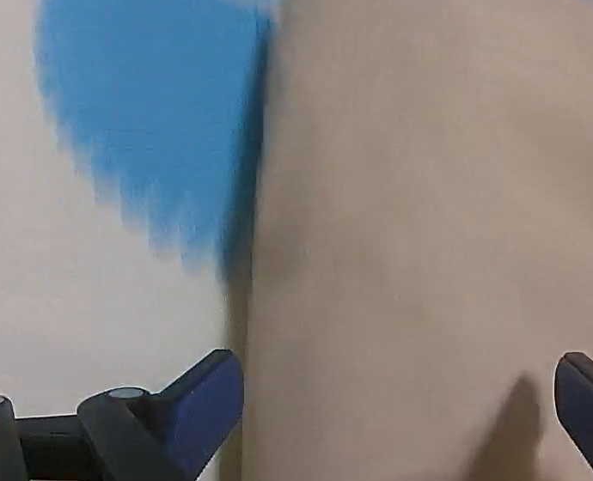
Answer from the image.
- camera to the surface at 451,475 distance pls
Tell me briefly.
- Roughly 6.3 in.
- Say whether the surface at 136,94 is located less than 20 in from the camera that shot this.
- yes
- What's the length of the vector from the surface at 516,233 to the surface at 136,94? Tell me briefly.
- I get 6.5 in.
